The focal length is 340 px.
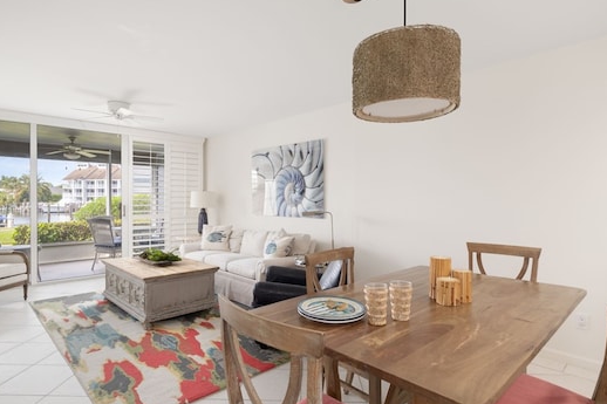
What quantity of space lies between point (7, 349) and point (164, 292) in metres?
1.29

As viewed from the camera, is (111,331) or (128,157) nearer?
(111,331)

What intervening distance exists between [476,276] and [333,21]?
6.22 ft

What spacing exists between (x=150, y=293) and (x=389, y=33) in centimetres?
293

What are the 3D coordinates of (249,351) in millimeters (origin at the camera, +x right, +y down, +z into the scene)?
(-451, 1225, 2723)

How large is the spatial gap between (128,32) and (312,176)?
106 inches

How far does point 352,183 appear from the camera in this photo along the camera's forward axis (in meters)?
4.18

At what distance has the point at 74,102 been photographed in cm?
394

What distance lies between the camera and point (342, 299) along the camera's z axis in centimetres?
154

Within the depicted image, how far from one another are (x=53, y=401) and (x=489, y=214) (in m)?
3.56

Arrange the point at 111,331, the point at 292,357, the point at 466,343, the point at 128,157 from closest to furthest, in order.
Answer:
the point at 292,357, the point at 466,343, the point at 111,331, the point at 128,157

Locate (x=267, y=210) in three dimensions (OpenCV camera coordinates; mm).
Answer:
(-554, 130, 5127)

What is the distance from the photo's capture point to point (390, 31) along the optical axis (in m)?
1.34

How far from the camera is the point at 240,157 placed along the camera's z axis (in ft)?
18.6

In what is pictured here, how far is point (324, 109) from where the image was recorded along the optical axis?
4492mm

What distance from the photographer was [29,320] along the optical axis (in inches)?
129

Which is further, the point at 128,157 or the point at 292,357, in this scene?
the point at 128,157

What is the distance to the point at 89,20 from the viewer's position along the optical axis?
2.24 meters

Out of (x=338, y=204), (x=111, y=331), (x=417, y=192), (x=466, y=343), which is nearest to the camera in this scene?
(x=466, y=343)

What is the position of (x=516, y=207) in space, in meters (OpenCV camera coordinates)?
(1.75, 0.06, 3.01)

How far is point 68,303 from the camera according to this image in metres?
3.77

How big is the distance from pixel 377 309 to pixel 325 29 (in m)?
2.02

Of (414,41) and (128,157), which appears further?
(128,157)
